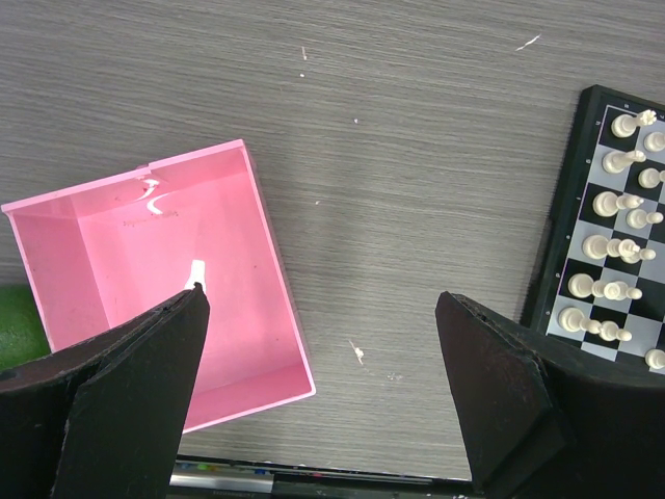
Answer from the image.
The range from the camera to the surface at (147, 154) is 12.4 in.
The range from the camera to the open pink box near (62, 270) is 10.9 in.
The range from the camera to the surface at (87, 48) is 12.2 in.
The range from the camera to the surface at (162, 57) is 12.4 in.
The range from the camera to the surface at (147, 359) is 3.9 in.
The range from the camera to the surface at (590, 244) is 12.7 in.
